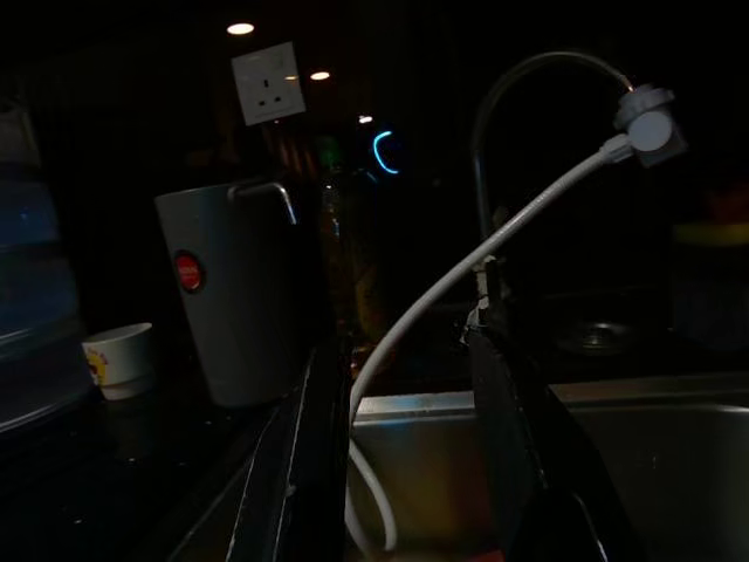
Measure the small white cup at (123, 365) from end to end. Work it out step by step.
Real size ≈ 10.0 cm
Opposite edges: (115, 329), (132, 398)
Size in the image = √((132 - 115)² + (398 - 329)²) = 71 px
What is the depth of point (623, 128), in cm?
38.0
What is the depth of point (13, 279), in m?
0.565
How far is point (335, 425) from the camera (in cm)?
7.6
